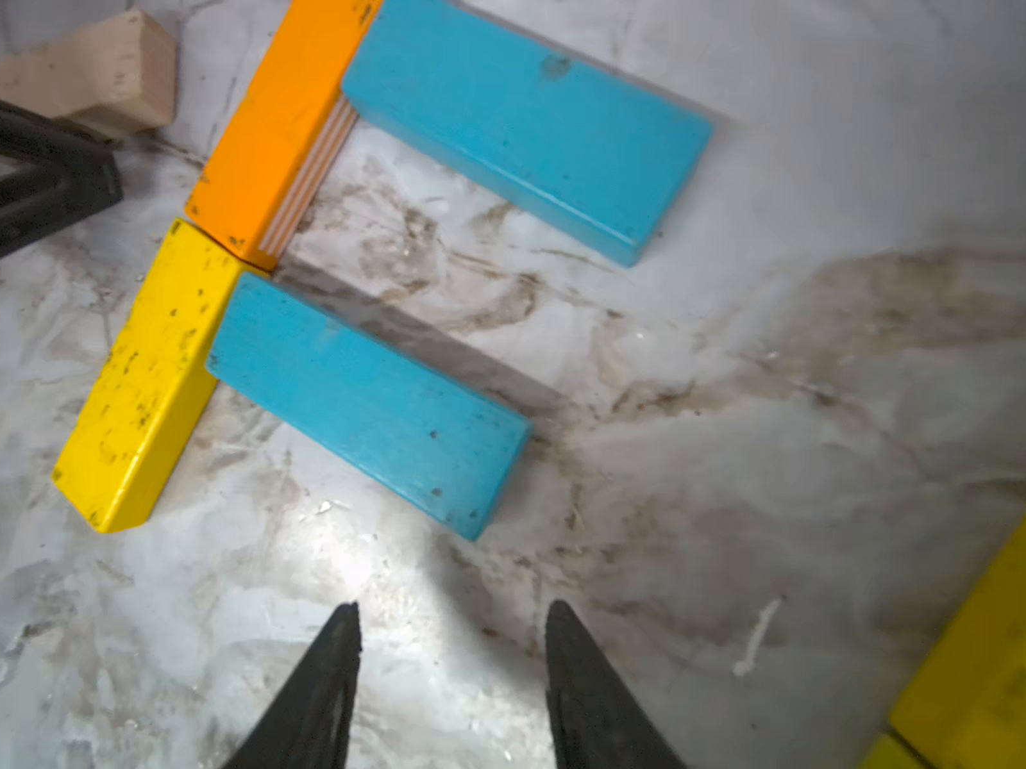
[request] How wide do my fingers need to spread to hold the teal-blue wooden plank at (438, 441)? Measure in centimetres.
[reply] 3 cm
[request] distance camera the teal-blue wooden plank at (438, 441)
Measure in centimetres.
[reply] I'd say 10 cm.
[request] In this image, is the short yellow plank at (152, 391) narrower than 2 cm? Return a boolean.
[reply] False
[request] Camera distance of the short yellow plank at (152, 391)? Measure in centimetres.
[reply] It's about 13 cm away.
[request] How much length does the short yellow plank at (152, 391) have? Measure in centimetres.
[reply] Probably 9 cm.
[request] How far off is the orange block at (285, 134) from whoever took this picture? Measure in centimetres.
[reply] It's about 12 cm away.
